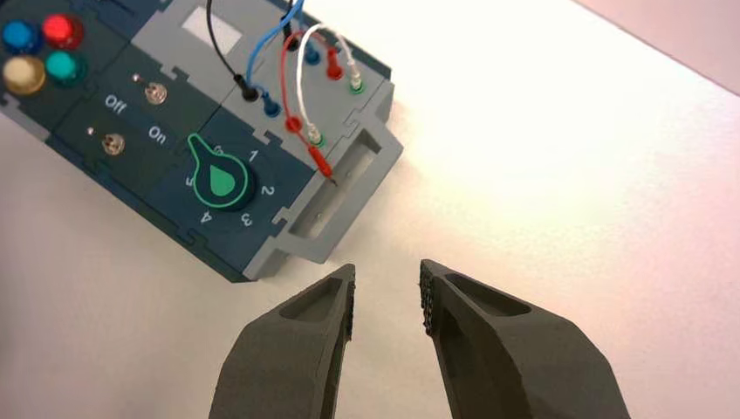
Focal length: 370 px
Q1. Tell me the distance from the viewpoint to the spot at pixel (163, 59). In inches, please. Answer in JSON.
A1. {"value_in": 12.3}

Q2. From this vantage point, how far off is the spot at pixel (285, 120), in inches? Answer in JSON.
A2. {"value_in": 12.1}

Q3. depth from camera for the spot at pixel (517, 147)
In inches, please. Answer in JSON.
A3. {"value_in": 15.6}

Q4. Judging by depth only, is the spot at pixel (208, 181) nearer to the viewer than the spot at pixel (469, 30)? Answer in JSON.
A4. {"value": true}

